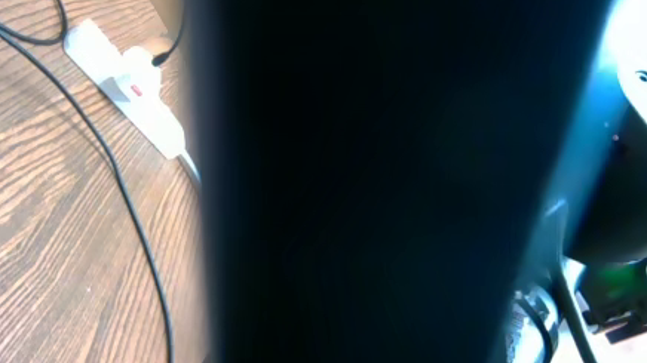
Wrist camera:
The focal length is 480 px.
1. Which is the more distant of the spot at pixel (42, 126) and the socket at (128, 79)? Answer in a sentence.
Checking the spot at pixel (42, 126) against the socket at (128, 79), the farther from the camera turns out to be the socket at (128, 79).
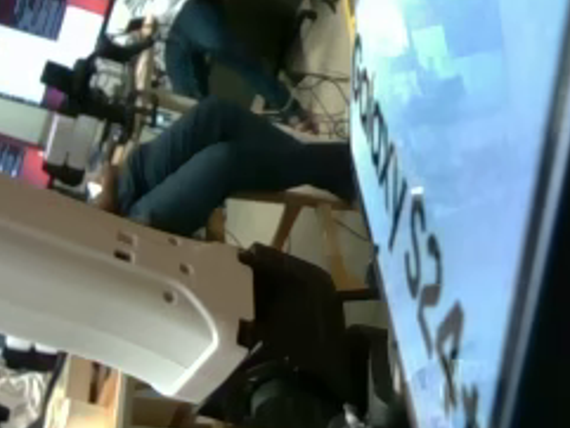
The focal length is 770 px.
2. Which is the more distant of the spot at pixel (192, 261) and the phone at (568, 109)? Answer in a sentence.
Checking the spot at pixel (192, 261) against the phone at (568, 109), the farther from the camera turns out to be the spot at pixel (192, 261).
